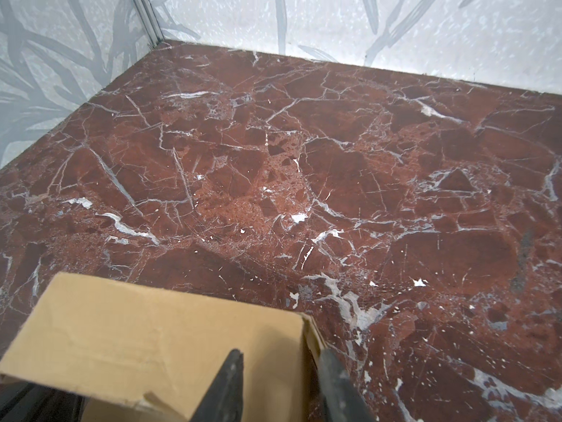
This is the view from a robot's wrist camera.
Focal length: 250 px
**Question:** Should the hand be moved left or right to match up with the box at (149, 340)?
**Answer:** left

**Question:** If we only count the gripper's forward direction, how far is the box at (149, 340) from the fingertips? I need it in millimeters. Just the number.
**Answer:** 21

